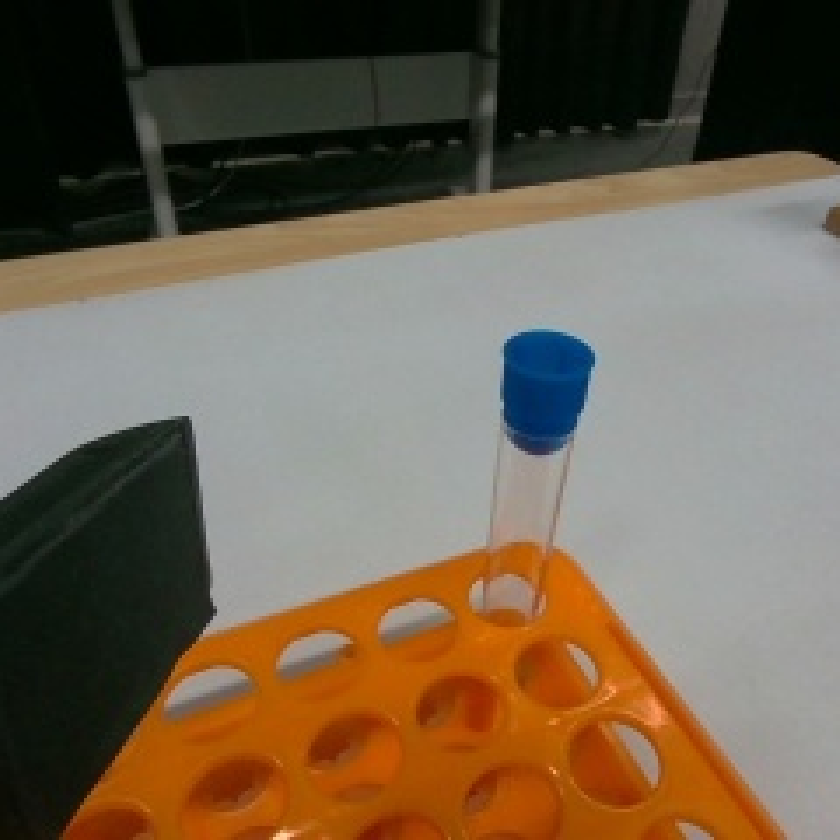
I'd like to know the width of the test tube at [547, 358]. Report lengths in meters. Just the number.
0.015
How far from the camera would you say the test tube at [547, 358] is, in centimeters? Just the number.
13.9
